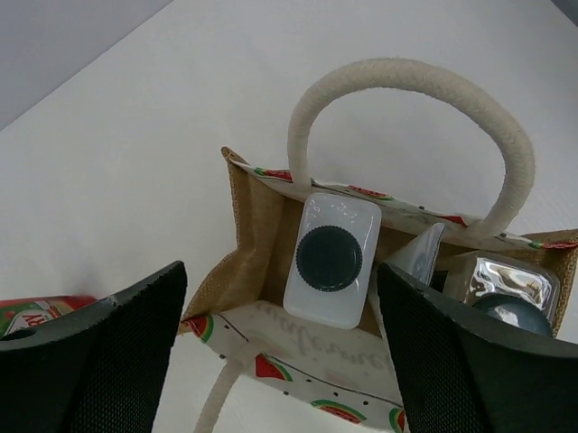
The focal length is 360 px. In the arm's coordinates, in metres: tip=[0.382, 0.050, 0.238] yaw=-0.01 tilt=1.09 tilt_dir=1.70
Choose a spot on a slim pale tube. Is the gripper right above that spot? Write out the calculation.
Slim pale tube: pixel (422, 257)
Going straight down, the gripper lands at: (301, 272)
Gap right in the image ≈ 0.061 m
Gap up in the image ≈ 0.007 m
Image right, in the arm's axes = (cos(yaw), sin(yaw)) = (cos(-0.01), sin(-0.01)) = (1.000, -0.010)
Image up, in the arm's axes = (-sin(yaw), cos(yaw)) = (0.010, 1.000)
Move = gap right × image right + gap up × image up = 0.061 × (1.000, -0.010) + 0.007 × (0.010, 1.000) = (0.061, 0.006) m
Target = tip + move = (0.382, 0.050) + (0.061, 0.006) = (0.443, 0.056) m
Length of the move = √(0.061² + 0.006²) = 0.061 m
Lined up (within 0.02 m)? 0.061 ≥ 0.02, so no
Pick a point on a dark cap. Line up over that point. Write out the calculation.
Dark cap: pixel (517, 312)
Going straight down, the gripper lands at: (301, 272)
Gap right in the image ≈ 0.104 m
Gap up in the image ≈ -0.020 m
Image right, in the arm's axes = (cos(yaw), sin(yaw)) = (cos(-0.01), sin(-0.01)) = (1.000, -0.010)
Image up, in the arm's axes = (-sin(yaw), cos(yaw)) = (0.010, 1.000)
Move = gap right × image right + gap up × image up = 0.104 × (1.000, -0.010) + (-0.020) × (0.010, 1.000) = (0.104, -0.021) m
Target = tip + move = (0.382, 0.050) + (0.104, -0.021) = (0.486, 0.029) m
Length of the move = √(0.104² + (-0.021)²) = 0.106 m
Lined up before the move (within 0.02 m)? 0.106 ≥ 0.02, so no
